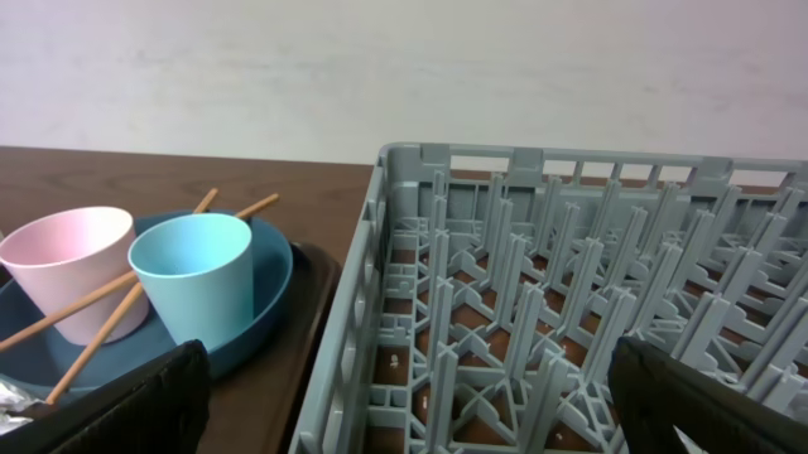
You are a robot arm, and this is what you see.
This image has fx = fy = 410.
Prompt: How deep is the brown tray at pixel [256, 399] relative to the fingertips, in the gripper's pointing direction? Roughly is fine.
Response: approximately 13cm

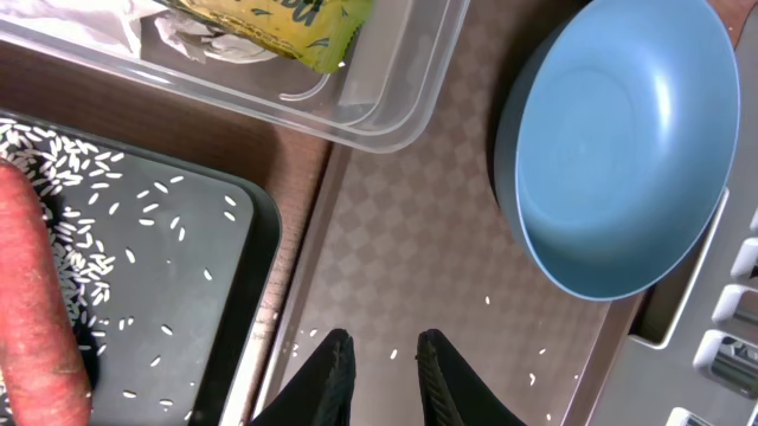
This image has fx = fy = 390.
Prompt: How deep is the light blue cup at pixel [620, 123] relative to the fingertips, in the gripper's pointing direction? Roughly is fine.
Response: approximately 22cm

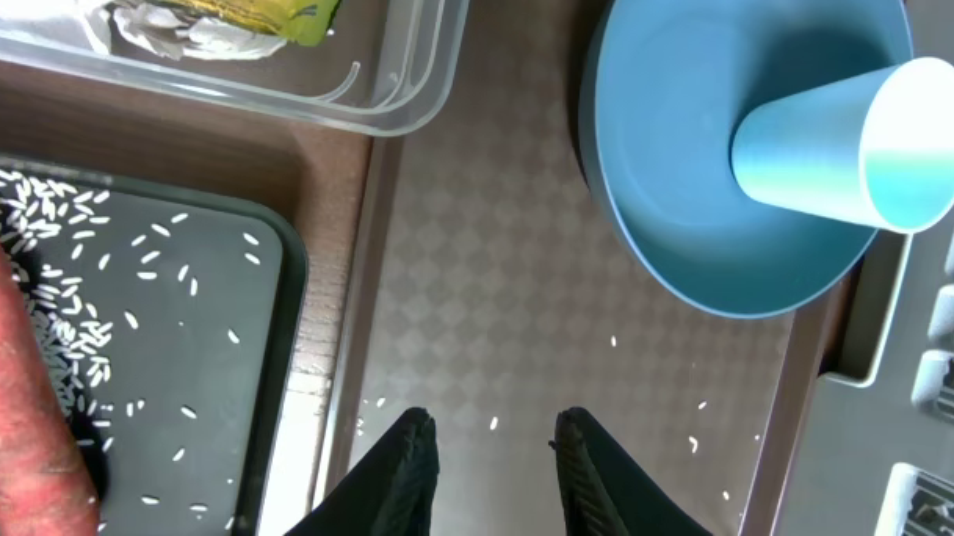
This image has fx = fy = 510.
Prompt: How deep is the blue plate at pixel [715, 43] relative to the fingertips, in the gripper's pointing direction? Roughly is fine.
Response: approximately 23cm

